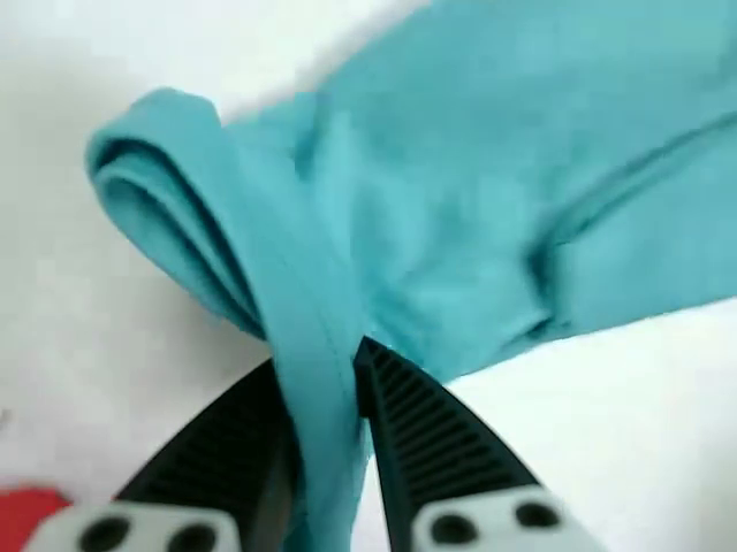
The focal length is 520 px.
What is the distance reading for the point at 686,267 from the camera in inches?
7.85

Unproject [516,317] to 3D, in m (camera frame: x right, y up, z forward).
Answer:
(0.056, -0.017, 0.199)

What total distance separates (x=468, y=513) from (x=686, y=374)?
0.19 metres

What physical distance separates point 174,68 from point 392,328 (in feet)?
0.40

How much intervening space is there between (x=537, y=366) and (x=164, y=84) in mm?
187

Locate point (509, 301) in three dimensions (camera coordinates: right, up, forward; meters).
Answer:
(0.053, -0.011, 0.197)

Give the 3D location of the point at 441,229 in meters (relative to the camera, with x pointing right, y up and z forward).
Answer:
(0.027, 0.016, 0.191)

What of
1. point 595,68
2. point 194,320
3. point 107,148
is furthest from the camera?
point 194,320

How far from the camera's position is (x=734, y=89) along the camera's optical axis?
7.27 inches

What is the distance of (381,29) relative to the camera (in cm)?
18.2

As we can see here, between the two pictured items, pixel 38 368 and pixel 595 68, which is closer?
pixel 595 68

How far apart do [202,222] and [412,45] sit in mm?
104

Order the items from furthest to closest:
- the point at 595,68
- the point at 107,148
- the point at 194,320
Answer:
the point at 194,320
the point at 595,68
the point at 107,148

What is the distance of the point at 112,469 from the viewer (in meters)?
0.26

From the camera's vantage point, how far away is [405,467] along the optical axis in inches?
3.43

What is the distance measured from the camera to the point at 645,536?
254 millimetres

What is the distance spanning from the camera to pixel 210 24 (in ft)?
0.60

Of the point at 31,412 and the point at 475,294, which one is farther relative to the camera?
the point at 31,412

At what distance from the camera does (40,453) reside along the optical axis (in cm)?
25.4

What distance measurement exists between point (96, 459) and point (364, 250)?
0.584 feet

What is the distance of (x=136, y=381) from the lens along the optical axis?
237 mm

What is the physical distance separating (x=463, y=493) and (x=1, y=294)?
0.23 metres

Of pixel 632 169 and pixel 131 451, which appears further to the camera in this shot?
pixel 131 451
